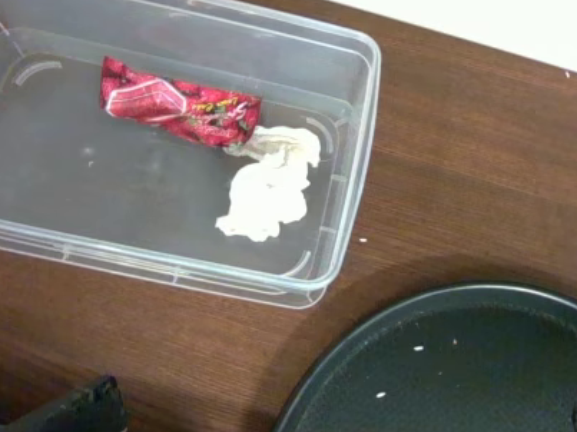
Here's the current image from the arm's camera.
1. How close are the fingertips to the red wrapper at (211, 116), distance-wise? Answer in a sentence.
Measured from the fingertips, the red wrapper at (211, 116) is 13.2 inches away.
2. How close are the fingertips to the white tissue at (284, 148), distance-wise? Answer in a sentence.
Measured from the fingertips, the white tissue at (284, 148) is 11.8 inches away.
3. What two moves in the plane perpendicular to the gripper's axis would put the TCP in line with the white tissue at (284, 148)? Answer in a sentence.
Aligning the claw with the white tissue at (284, 148) in the end effector's frame takes 2.2 inches to the left and 1.2 inches down.
